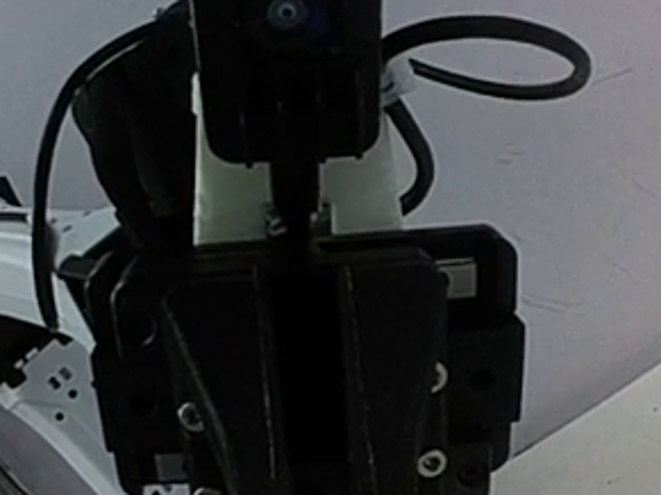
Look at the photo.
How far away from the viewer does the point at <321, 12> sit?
14.1 cm from the camera.
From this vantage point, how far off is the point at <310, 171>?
Close to 17.1 cm.
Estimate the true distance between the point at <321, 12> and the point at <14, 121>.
About 57.6 cm, straight-line.
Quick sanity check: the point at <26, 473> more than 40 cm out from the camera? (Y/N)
Y
